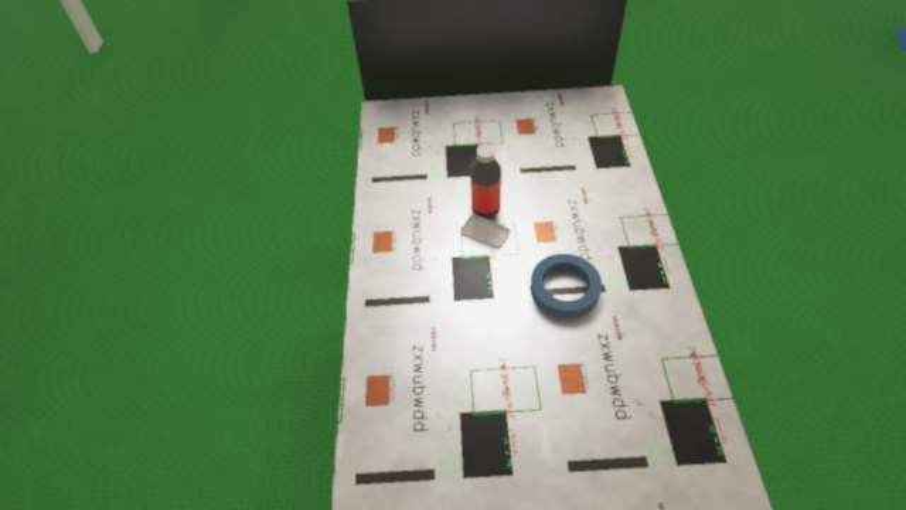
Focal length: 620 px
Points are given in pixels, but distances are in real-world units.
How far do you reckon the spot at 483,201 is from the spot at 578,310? About 261 mm
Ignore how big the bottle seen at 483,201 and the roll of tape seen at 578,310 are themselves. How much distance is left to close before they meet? About 141 mm
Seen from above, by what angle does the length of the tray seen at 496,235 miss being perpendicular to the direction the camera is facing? About 29°
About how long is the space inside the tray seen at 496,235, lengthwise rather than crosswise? About 78 mm
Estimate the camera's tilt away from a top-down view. About 39°
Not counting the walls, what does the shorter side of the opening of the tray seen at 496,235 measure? About 43 mm
